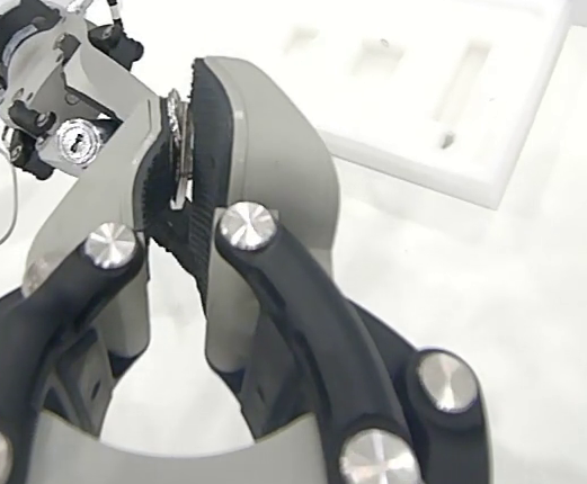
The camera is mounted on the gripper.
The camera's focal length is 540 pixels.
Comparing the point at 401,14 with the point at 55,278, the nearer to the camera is the point at 55,278.
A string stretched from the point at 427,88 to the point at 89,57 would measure 0.35 metres.
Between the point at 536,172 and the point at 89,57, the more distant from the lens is the point at 536,172.
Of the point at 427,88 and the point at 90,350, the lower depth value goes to the point at 90,350.
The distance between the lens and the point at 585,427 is 0.41 metres.
